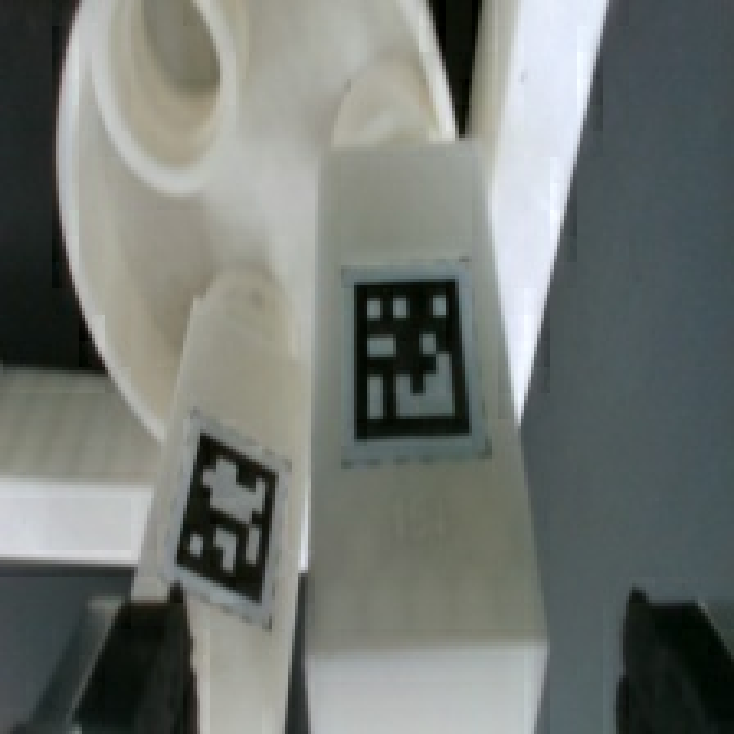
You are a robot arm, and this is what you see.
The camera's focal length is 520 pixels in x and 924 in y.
Q1. Find the true width of the black-and-white square tag @ column 411, row 371.
A1. 0.9 inches

Q2. Let me know the depth of the black-and-white square tag @ column 411, row 371.
A2. 3.6 inches

Q3. Estimate how far from the lens the white blocky plastic leg @ column 427, row 614 is.
A3. 3.1 inches

